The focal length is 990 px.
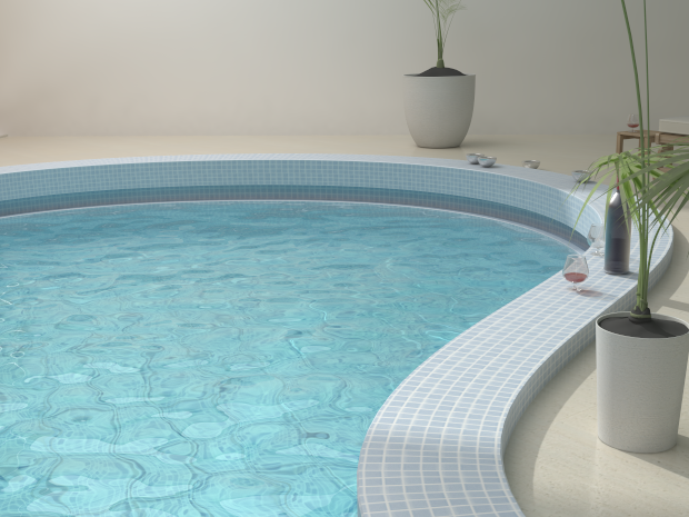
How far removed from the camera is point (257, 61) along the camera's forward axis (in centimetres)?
1003

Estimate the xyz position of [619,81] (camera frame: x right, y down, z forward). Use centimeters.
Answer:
(269, -173, 965)

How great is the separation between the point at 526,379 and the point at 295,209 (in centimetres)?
473

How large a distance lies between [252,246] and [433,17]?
437cm

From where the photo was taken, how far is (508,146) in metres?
9.00

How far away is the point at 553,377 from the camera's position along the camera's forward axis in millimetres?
3179

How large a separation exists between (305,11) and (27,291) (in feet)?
17.8

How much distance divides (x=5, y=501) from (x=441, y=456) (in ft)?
4.55

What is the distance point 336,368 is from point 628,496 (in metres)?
1.82

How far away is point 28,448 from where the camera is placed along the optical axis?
10.9 ft

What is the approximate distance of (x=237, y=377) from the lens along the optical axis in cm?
397

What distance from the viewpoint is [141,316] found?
190 inches

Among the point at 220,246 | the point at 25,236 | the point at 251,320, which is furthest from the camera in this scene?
the point at 25,236

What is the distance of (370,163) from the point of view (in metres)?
7.61

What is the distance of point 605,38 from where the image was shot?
377 inches

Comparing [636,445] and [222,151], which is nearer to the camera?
[636,445]

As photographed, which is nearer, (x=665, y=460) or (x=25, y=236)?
(x=665, y=460)

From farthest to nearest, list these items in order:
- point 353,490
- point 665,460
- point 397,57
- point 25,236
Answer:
point 397,57 > point 25,236 > point 353,490 > point 665,460

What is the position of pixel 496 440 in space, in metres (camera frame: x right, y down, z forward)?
(0.39, 0.47, 2.51)

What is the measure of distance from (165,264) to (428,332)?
2.03 meters

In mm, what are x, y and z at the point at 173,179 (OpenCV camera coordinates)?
(-1357, -627, 7843)

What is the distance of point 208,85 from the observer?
10148mm

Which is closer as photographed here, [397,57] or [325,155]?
[325,155]
